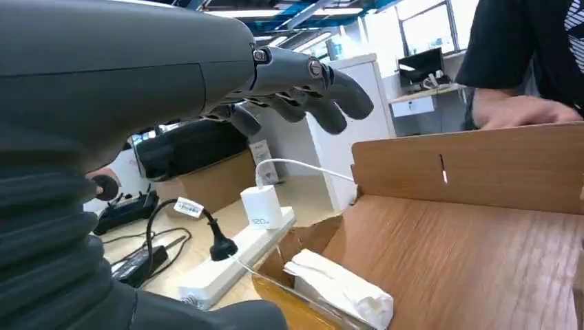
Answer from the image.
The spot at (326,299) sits 20.5 centimeters from the camera.
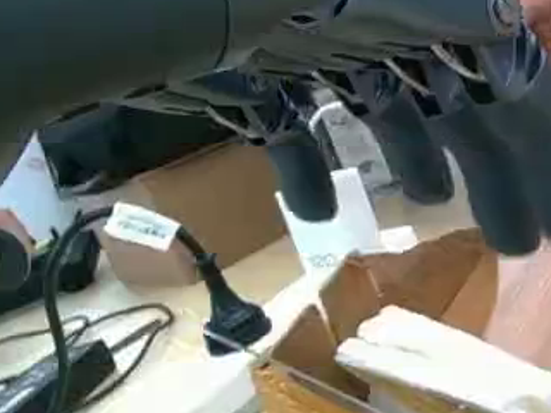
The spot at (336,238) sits 43.1 centimeters from the camera.
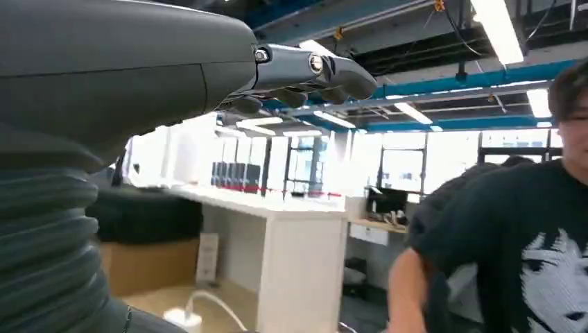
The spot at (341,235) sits 56.6 centimeters from the camera.
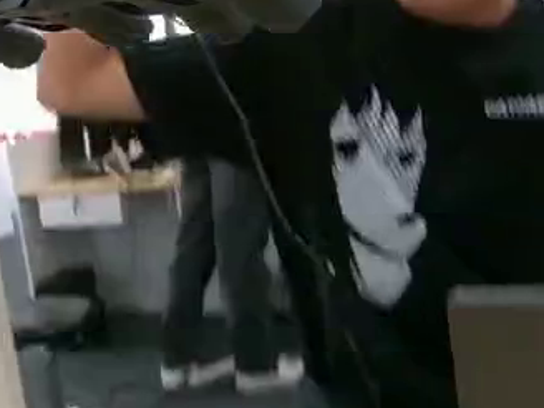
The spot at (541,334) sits 33.6 centimeters from the camera.
